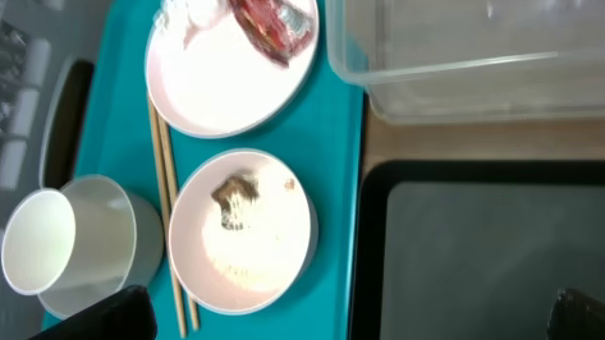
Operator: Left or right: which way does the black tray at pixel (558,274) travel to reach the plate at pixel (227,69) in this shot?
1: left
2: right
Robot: 1
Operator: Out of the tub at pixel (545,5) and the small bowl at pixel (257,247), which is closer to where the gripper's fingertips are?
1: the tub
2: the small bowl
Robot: 2
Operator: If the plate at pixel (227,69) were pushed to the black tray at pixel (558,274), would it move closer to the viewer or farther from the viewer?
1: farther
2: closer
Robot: 2
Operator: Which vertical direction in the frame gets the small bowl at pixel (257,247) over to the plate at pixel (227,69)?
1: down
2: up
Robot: 2
